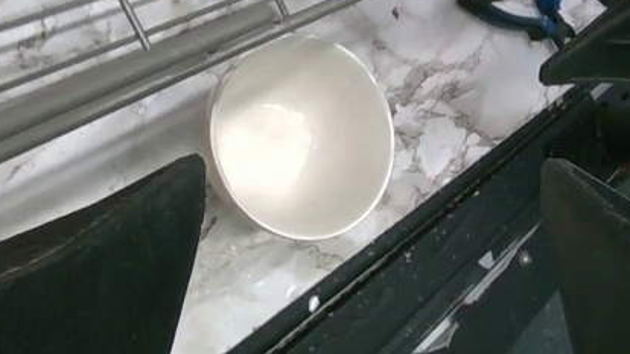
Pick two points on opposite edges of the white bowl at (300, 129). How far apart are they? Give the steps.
True size: about 11.3 cm
Edge pixels: (296, 237), (306, 37)
Apparent size = sqrt((306 - 296)^2 + (237 - 37)^2) = 200 px
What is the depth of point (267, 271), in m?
0.37
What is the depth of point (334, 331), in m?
0.39
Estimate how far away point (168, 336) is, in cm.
12.5
